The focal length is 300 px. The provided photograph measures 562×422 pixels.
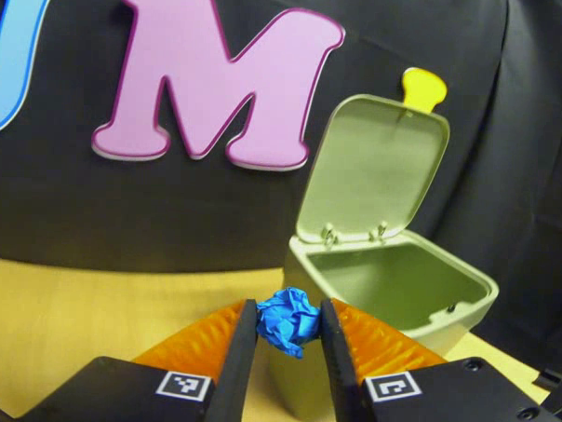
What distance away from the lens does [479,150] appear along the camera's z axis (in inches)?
29.80

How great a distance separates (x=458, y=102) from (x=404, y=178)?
1.526 ft

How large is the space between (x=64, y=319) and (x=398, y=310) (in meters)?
0.563

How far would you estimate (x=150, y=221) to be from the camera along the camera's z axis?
49.5 cm

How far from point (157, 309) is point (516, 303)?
970mm

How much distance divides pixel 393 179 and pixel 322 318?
0.266 m

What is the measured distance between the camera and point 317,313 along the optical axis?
14.2 cm

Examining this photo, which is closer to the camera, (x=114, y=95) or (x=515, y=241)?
(x=114, y=95)

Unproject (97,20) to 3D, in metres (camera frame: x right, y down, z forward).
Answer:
(-0.257, -0.280, 0.269)

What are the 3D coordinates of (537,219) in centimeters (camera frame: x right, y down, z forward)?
(73.8, 6.4, 63.1)

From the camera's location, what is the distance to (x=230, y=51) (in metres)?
0.368

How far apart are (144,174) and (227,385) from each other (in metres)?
0.427

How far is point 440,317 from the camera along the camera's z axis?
0.740 ft

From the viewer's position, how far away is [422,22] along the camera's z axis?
450 millimetres

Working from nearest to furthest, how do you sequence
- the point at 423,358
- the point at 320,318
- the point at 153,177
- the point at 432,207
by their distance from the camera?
the point at 423,358 < the point at 320,318 < the point at 153,177 < the point at 432,207

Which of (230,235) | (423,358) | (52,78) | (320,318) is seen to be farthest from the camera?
(230,235)

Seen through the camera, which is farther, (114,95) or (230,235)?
(230,235)

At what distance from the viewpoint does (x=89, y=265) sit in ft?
1.670

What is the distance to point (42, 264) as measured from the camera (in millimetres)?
477

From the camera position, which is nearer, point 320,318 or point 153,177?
point 320,318

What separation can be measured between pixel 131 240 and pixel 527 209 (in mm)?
1002

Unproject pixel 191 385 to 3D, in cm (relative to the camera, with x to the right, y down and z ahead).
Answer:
(-2.5, 5.8, 7.0)

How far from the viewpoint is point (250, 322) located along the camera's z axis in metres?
0.127
